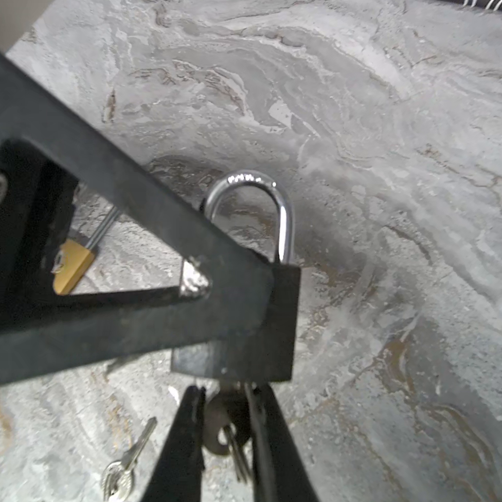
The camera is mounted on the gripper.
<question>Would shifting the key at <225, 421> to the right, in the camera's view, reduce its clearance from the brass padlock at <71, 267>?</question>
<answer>no</answer>
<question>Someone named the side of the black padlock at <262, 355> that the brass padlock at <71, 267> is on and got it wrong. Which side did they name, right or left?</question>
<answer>right</answer>
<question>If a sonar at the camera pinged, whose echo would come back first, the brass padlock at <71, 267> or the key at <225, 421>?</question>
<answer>the key</answer>
